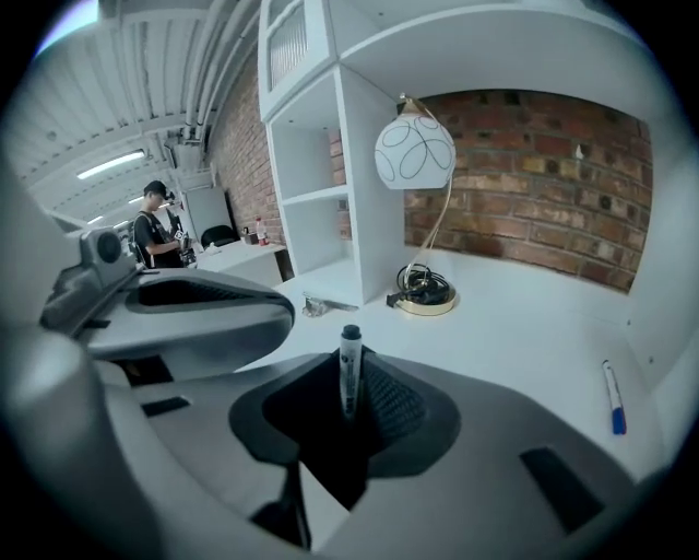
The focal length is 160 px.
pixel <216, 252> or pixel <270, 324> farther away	pixel <216, 252>
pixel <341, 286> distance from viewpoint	45.1 cm
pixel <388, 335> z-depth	28.4 cm
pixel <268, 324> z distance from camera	6.7 cm
